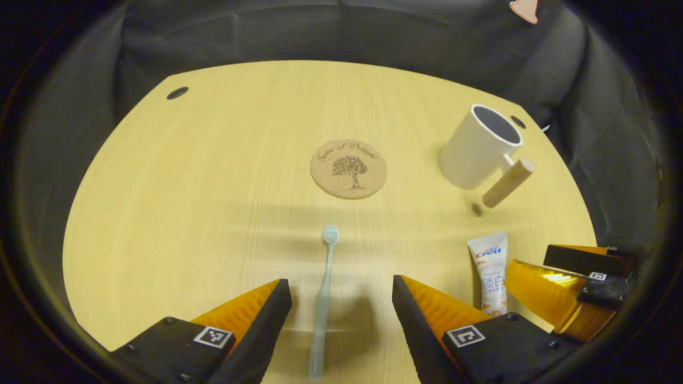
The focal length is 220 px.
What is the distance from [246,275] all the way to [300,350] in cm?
10.3

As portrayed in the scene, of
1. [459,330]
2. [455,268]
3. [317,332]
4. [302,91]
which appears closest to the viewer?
[459,330]

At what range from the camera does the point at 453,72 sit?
0.559 metres

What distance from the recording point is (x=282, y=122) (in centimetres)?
32.0

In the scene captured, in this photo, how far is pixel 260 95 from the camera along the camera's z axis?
36.4cm

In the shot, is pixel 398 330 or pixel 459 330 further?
pixel 398 330

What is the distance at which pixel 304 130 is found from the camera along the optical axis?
314 mm

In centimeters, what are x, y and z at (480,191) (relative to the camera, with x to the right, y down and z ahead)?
(21.6, -0.1, 28.6)

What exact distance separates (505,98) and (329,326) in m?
0.975

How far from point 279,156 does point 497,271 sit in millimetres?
316

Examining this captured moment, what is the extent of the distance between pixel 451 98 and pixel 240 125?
488 mm

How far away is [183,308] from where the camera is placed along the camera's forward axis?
15.1 centimetres

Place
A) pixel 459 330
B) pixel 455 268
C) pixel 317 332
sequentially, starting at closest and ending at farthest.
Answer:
1. pixel 459 330
2. pixel 317 332
3. pixel 455 268

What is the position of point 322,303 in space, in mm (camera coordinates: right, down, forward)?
(-18, 120, 179)

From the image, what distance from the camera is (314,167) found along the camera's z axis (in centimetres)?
27.1

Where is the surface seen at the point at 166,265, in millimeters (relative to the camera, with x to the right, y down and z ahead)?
(-201, 96, 173)

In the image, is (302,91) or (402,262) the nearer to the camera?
(402,262)

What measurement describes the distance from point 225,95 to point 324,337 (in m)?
0.483

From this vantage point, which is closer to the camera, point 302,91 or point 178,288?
point 178,288

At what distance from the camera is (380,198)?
0.853ft

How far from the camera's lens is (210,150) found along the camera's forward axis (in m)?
0.271

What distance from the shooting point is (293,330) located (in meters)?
0.164

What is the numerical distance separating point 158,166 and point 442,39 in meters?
0.803
